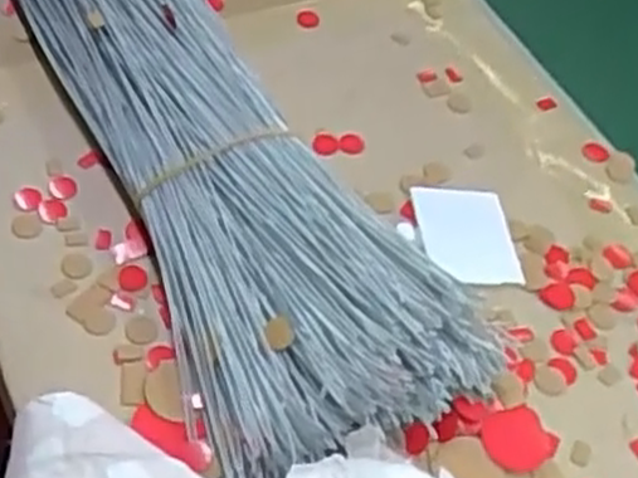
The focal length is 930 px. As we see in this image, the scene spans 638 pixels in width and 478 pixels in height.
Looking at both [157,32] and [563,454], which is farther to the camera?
[157,32]

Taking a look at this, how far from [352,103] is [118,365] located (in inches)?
7.92

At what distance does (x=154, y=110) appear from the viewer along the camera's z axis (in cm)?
44.3

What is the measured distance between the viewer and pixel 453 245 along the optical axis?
1.487ft

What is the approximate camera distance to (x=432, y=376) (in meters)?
0.381

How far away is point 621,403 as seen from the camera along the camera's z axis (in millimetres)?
419

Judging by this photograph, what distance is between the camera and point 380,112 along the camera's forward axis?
1.661 ft

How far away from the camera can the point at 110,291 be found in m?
0.408

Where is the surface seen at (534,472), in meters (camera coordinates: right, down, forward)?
(0.087, 0.096, 0.387)

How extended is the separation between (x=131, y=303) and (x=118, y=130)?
0.304 feet

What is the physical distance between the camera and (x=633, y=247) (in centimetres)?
47.2

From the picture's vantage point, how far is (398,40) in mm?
543

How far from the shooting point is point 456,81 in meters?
0.530

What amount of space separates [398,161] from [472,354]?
130 mm

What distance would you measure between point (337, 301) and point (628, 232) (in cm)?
18.0

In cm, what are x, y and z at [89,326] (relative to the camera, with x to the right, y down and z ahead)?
(-10.1, 3.8, 39.8)

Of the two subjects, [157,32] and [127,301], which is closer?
[127,301]

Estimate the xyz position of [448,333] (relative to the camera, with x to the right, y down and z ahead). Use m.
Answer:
(0.052, 0.039, 0.385)

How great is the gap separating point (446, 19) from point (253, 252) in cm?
23.9

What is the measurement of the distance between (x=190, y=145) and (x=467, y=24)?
211mm
